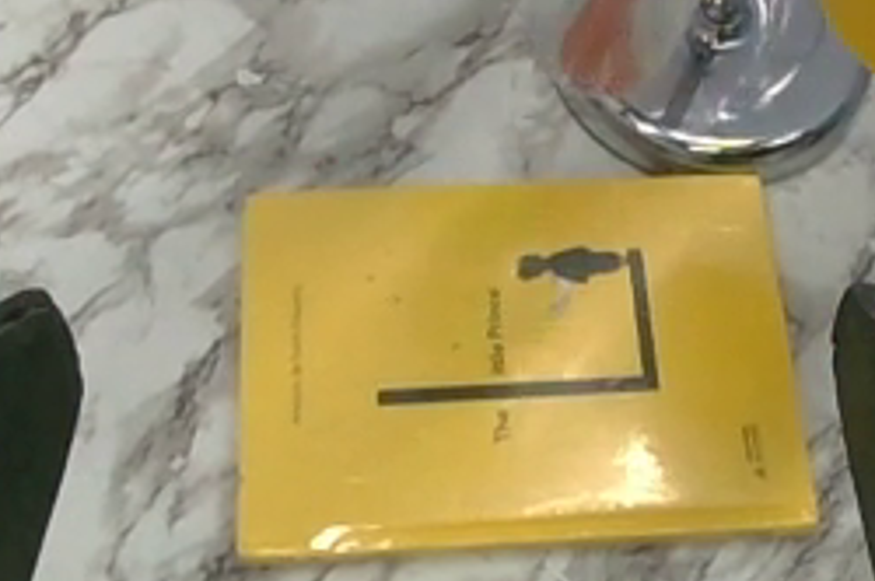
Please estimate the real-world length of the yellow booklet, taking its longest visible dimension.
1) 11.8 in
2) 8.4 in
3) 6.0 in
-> 2)
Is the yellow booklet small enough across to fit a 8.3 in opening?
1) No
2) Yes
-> 2)
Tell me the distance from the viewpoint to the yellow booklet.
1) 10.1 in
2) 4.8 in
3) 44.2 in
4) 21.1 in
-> 4)
